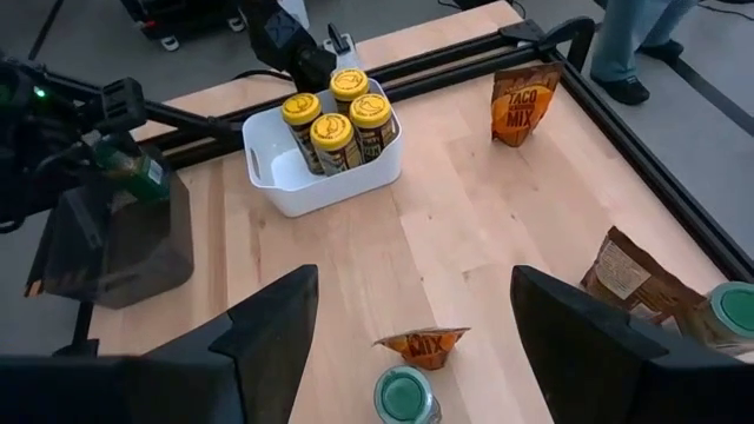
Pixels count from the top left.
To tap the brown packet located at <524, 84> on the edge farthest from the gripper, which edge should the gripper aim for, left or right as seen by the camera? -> right
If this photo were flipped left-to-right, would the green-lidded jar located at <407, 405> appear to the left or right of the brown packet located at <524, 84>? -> right
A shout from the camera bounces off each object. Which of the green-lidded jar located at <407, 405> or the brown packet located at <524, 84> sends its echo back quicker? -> the green-lidded jar
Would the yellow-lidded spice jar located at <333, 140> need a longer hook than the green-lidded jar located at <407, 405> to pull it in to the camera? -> yes
